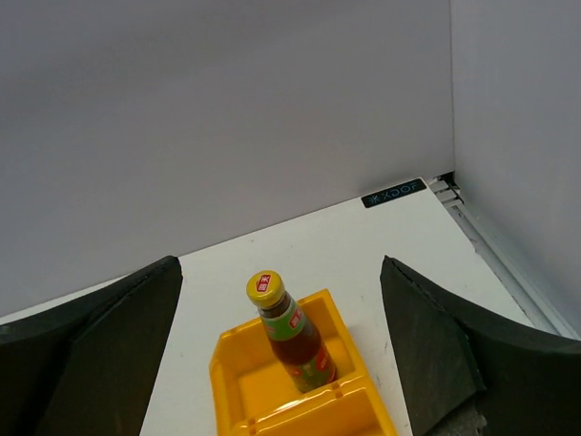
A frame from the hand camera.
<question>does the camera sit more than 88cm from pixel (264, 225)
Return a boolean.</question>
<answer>False</answer>
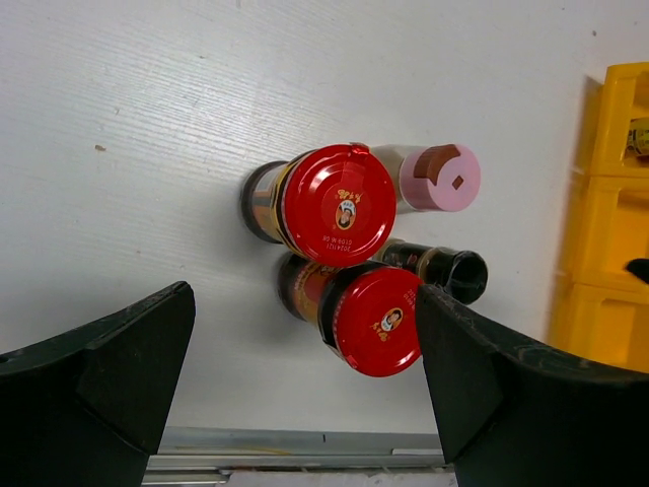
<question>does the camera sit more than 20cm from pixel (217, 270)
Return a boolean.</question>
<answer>True</answer>
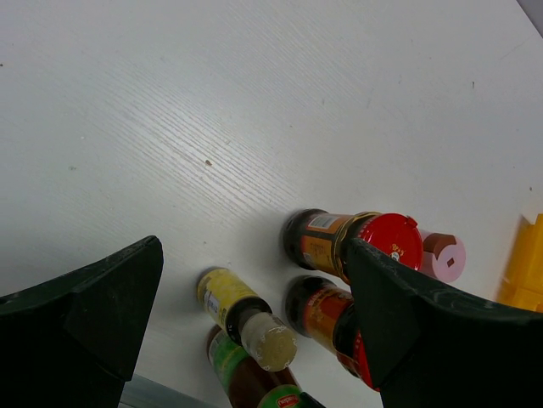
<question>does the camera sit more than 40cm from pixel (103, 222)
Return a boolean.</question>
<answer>False</answer>
